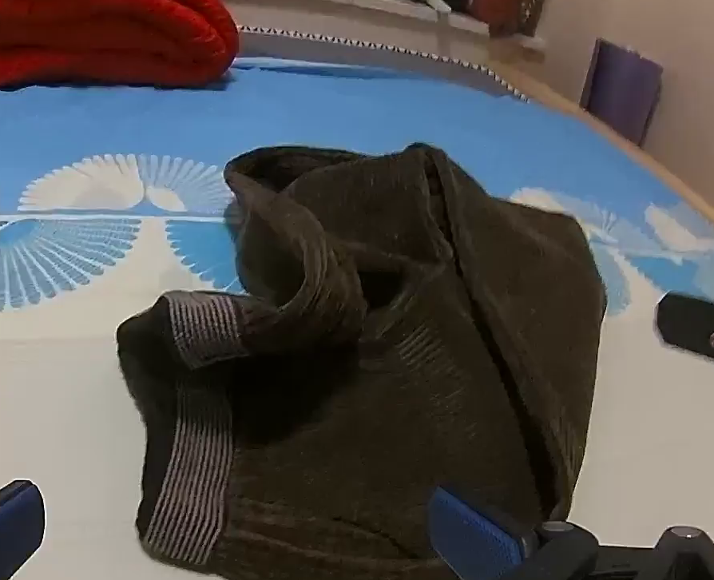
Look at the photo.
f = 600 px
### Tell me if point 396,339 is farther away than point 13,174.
no

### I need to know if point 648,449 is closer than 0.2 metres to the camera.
no

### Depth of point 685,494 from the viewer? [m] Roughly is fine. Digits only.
0.44

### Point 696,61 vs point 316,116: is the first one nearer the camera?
no

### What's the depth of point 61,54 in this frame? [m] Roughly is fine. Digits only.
0.83

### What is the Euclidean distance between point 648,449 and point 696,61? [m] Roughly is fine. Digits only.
1.37

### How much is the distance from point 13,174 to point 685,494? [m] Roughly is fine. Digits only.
0.76

